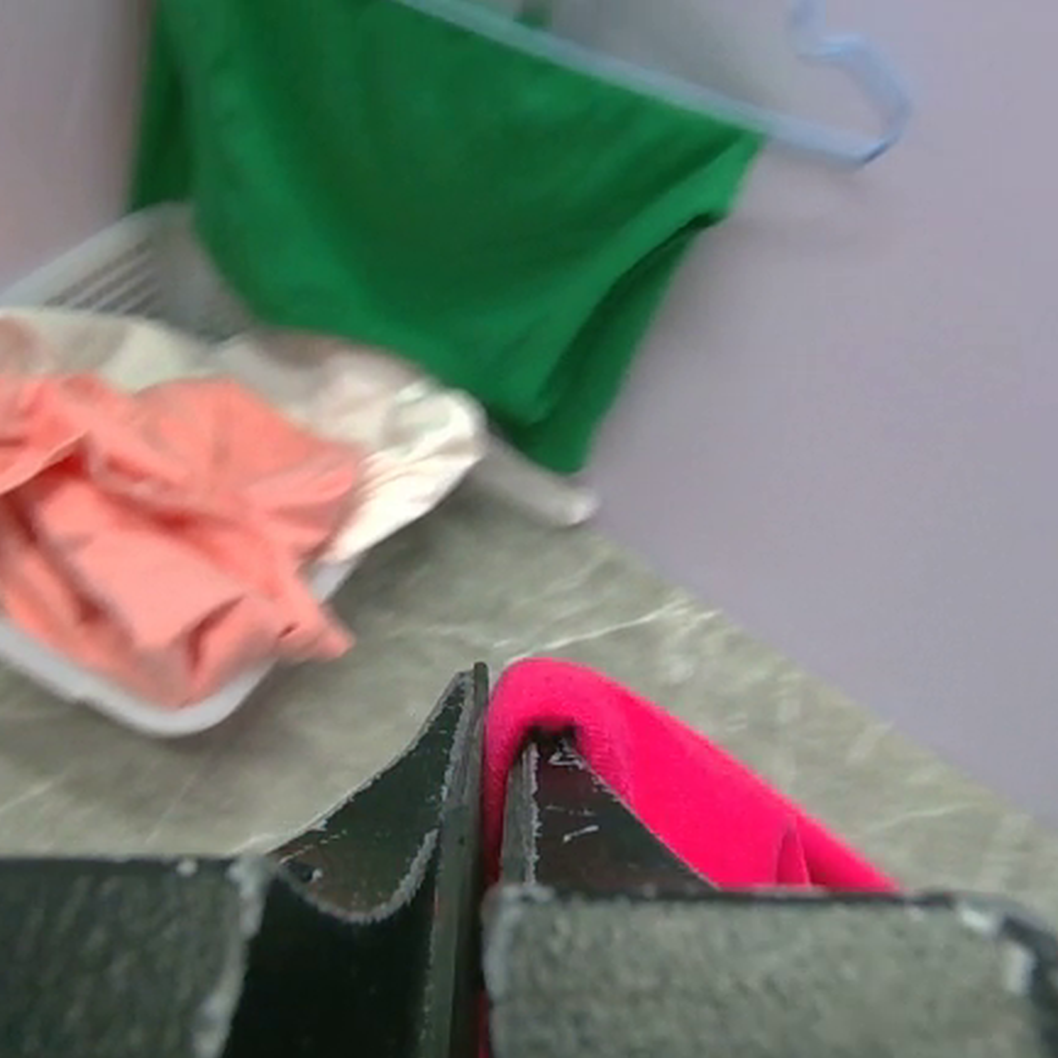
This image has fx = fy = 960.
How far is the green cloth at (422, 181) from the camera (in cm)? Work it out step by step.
Real size ≈ 33.4 cm
Endpoints: (153, 42), (658, 303)
Size in pixels = √((658 - 153)² + (303 - 42)²) = 568 px
Depth = focal length · real size / size in pixels = 960 · 33.4 / 568 = 56.5 cm
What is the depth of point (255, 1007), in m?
0.037
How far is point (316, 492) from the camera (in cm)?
53.2
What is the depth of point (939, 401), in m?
0.621
